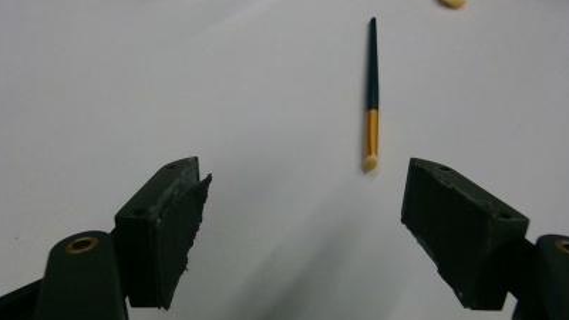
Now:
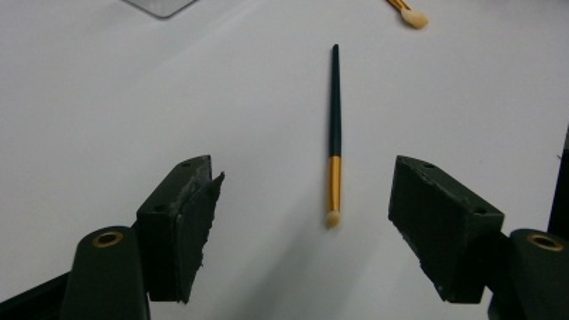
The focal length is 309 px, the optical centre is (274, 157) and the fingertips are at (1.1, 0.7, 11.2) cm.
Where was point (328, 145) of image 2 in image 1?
[366, 100]
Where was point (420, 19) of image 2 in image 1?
out of view
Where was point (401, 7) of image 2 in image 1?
out of view
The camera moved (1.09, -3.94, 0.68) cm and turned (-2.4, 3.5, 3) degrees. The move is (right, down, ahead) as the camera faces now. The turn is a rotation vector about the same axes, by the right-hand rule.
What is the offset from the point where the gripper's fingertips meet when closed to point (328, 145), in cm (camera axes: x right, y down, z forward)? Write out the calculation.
Match in image 1: (366, 100)
Lens distortion: small
Without the rotation = (366, 100) rotated by (2.4, -3.5, -3) degrees = (343, 83)
Shift in y = 83 − 145 = -62 px
Pixels from centre = 83 − 157 = -74 px
Depth = (focal length × move down − pixels from centre × move ahead) ÷ shift = (309 × (-3.94) − (-74) × 0.68) ÷ (-62) = (-1217.46 − (-50.32)) ÷ (-62) = -1167.14 ÷ (-62) = 18.8 cm
Right of the camera = (x − centre x) × depth ÷ focal length = (328 − 274) × 18.8 ÷ 309 = 3.3 cm
Down from the camera = (y − centre y) × depth ÷ focal length = (145 − 157) × 18.8 ÷ 309 = -0.7 cm
From the fingertips = (right, down, depth) − fingertips = (3.3, -0.7, 18.8) − (1.1, 0.7, 11.2) = (2.2, -1.4, 7.6) cm
Would closing now pinch that exact spot? no
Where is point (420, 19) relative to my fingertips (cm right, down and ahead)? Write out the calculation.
Match in image 1: out of view, so can't triangulate
Depth ≈ 26.8 cm
Right of the camera ≈ 12.8 cm
Down from the camera ≈ -12.1 cm
From the fingertips = (right, down, depth) − fingertips = (12.8, -12.1, 26.8) − (1.1, 0.7, 11.2) = (11.7, -12.8, 15.6) cm
Would closing now pinch that exact spot? no
